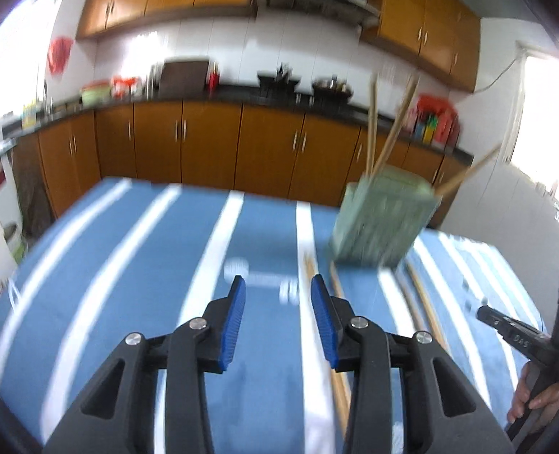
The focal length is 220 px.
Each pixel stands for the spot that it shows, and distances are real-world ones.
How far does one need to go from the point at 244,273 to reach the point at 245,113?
1.185 metres

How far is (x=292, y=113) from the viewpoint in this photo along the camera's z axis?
120.9 centimetres

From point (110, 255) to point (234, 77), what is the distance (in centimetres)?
178.5

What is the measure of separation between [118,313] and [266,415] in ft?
0.621

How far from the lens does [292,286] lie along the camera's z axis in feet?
0.912

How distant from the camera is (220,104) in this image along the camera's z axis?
3.764 feet

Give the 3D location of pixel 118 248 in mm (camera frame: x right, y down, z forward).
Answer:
(-236, 32, 262)

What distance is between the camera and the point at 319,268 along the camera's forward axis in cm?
31.2

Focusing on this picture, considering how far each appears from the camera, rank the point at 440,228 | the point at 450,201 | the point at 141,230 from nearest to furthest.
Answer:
the point at 141,230 < the point at 450,201 < the point at 440,228

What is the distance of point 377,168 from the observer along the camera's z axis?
0.720 feet

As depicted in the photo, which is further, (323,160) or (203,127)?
(323,160)

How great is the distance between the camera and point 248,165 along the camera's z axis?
1.398 metres

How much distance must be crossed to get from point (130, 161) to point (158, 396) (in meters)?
1.646

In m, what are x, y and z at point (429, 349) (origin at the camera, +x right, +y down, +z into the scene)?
(0.053, 0.043, 0.056)

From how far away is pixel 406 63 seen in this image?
1.372m

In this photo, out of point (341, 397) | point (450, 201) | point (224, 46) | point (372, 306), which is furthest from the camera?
point (450, 201)

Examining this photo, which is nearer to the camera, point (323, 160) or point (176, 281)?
point (176, 281)

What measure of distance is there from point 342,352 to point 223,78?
197.3 cm

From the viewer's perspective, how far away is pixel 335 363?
6.3cm

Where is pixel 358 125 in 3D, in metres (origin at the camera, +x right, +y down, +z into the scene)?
(0.512, -0.652, 1.256)

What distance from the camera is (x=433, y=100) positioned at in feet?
4.746

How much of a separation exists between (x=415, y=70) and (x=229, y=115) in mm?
1810

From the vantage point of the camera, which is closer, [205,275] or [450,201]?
[205,275]
